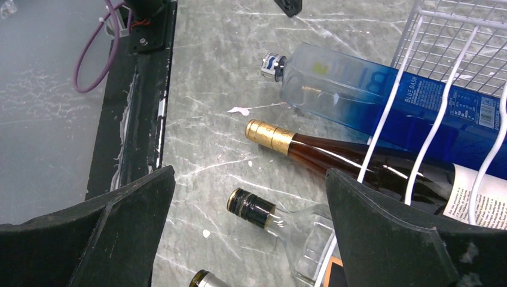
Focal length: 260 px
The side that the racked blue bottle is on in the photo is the right.
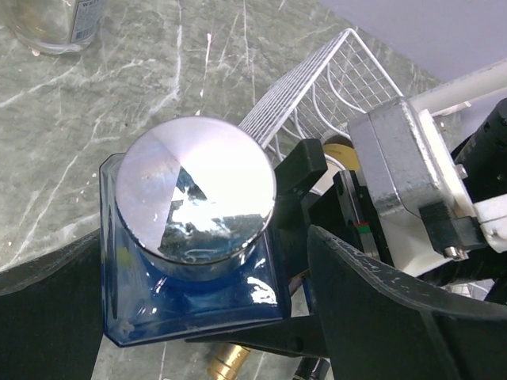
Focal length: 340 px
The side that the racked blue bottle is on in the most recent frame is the left.
